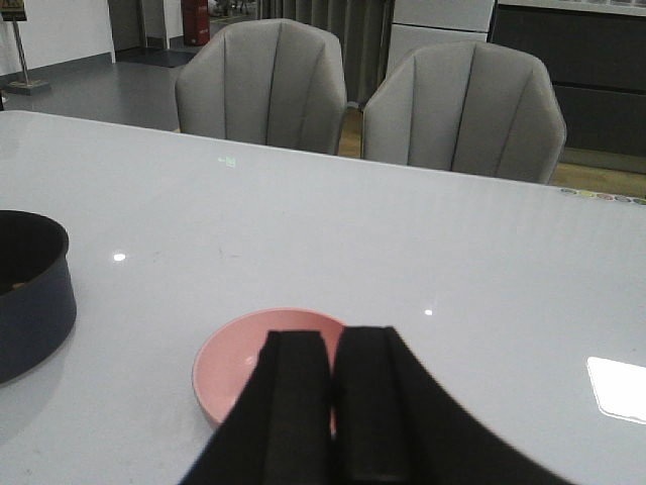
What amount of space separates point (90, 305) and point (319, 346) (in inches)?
18.17

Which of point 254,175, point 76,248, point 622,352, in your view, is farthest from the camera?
point 254,175

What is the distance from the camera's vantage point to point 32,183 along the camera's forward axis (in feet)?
2.47

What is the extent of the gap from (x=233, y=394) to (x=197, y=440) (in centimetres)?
4.1

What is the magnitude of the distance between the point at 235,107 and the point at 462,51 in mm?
637

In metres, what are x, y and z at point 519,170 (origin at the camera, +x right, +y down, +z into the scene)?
(0.482, -0.146, 1.210)

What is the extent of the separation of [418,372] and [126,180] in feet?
2.52

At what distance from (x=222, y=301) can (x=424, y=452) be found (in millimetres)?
466

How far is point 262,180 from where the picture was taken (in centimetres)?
81.5

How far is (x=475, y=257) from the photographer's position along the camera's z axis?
639mm

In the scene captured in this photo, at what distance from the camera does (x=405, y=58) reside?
50.49 inches

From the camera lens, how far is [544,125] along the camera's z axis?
3.776 ft

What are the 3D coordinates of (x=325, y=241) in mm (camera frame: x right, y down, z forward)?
(7, 15, 650)

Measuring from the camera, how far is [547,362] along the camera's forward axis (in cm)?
47.5

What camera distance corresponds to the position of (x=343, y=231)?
2.224 ft

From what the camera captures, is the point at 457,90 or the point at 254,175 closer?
the point at 254,175

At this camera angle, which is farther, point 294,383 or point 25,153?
point 25,153

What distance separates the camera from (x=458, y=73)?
127.5 centimetres

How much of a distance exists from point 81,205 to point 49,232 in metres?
0.24

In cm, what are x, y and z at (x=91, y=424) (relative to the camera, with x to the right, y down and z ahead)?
(-17.4, 14.7, 38.1)

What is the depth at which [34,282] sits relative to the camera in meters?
0.39

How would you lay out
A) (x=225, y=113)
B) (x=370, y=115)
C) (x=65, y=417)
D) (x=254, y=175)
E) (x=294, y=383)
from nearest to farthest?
1. (x=294, y=383)
2. (x=65, y=417)
3. (x=254, y=175)
4. (x=370, y=115)
5. (x=225, y=113)

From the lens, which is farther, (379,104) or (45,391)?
(379,104)
